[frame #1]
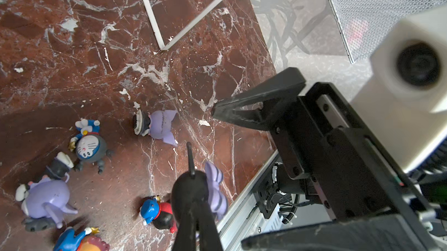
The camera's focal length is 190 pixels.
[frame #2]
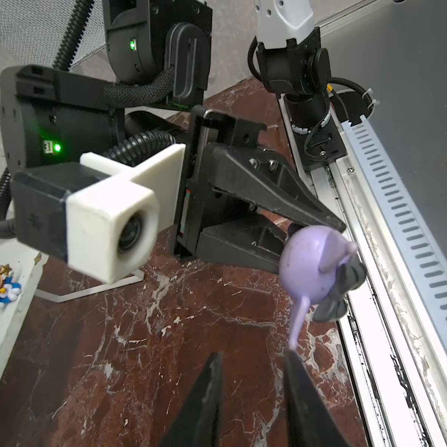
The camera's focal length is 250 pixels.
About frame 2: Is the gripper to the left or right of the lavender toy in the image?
Left
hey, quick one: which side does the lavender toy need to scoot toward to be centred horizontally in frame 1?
Right
